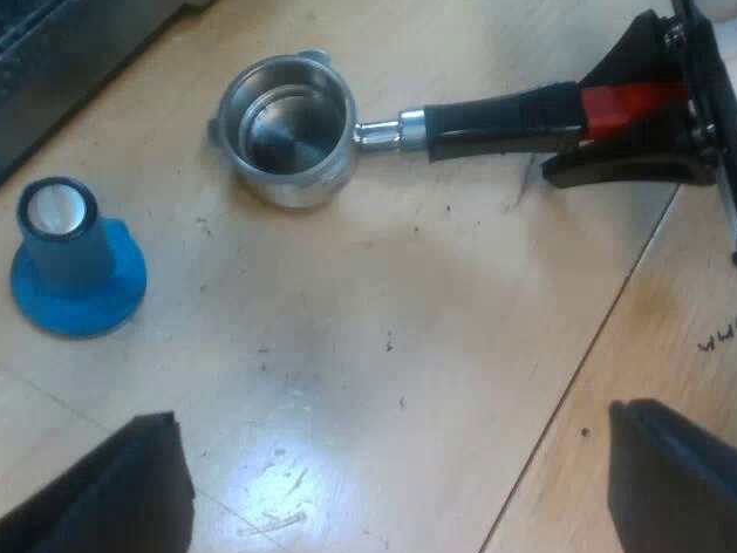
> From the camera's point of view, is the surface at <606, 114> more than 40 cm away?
Nope.
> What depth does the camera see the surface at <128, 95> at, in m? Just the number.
0.334
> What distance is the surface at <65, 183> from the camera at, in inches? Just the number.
9.5
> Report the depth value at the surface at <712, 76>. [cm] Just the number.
27.3
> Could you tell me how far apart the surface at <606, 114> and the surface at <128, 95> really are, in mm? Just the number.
214
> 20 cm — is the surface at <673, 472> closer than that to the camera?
Yep.
